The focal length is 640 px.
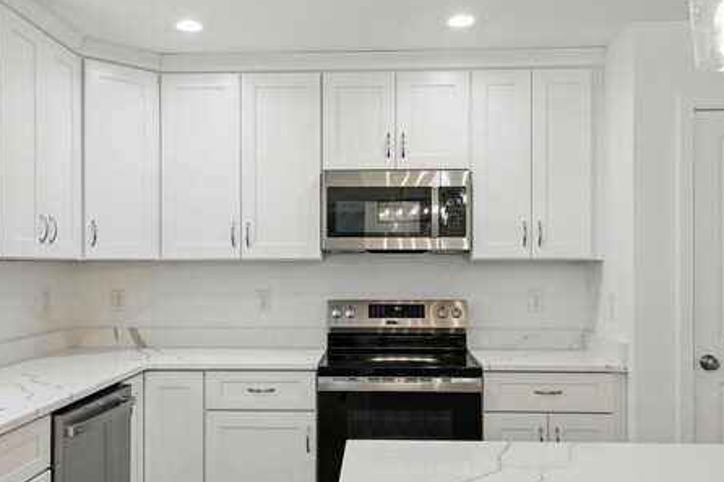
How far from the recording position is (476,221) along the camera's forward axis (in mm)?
3166

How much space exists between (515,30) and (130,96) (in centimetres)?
184

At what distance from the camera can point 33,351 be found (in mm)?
3060

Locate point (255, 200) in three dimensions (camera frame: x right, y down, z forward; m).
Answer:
(-0.53, -0.20, 3.22)

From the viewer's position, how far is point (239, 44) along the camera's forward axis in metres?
3.10

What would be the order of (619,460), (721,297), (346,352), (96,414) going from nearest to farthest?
(619,460) < (96,414) < (721,297) < (346,352)

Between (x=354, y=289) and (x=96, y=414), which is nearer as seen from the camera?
(x=96, y=414)

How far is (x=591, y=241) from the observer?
10.3 feet

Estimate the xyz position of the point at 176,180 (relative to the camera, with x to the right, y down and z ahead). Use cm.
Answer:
(-93, -30, 323)

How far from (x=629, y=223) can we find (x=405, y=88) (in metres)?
1.23

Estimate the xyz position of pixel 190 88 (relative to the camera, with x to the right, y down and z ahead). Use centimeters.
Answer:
(-86, -76, 325)

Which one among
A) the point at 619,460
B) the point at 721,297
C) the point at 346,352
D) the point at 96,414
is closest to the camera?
the point at 619,460

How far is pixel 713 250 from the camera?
2.76 metres

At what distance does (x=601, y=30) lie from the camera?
2.92m

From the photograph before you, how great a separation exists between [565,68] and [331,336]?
1.78 meters

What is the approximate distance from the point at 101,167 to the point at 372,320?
1539 mm

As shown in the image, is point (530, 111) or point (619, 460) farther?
point (530, 111)

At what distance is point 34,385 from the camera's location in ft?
7.72

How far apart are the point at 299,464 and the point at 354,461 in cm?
164

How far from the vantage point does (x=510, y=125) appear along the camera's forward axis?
10.4 feet

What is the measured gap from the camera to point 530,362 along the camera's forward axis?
2884 millimetres

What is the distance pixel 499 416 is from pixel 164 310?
1.86 metres

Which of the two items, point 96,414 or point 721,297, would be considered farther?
point 721,297
